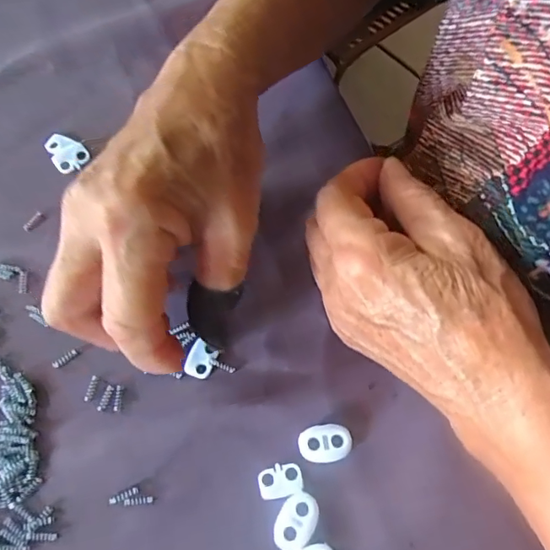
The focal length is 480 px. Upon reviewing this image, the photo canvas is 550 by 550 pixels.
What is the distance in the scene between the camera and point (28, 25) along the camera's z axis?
0.299m

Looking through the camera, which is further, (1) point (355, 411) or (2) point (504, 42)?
(1) point (355, 411)

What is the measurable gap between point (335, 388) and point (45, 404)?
13.1 centimetres

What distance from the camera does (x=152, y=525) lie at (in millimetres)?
197

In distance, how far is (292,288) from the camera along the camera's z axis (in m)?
0.245

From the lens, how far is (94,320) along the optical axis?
0.188m

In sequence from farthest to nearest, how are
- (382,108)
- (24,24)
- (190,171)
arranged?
(382,108) → (24,24) → (190,171)

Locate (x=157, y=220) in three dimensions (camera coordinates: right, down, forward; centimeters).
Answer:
(-4.0, -1.8, 16.2)

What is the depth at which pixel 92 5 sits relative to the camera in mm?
301

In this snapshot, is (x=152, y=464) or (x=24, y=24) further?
(x=24, y=24)

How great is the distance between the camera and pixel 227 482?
20.4 centimetres

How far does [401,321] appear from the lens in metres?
0.175

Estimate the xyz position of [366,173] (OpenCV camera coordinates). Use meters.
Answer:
(0.042, -0.047, 0.219)

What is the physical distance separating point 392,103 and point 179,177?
82.0 centimetres

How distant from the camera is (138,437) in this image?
0.209 metres

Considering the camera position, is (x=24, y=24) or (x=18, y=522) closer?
(x=18, y=522)

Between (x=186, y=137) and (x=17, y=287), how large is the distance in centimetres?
12.9

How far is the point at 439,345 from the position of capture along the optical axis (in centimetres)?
16.9

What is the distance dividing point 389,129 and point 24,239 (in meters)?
0.803

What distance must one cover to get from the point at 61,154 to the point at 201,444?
171mm

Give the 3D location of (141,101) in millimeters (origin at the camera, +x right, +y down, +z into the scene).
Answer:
(-52, -68, 186)

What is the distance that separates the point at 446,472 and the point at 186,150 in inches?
6.59

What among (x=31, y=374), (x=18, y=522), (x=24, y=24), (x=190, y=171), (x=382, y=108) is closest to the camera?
(x=190, y=171)
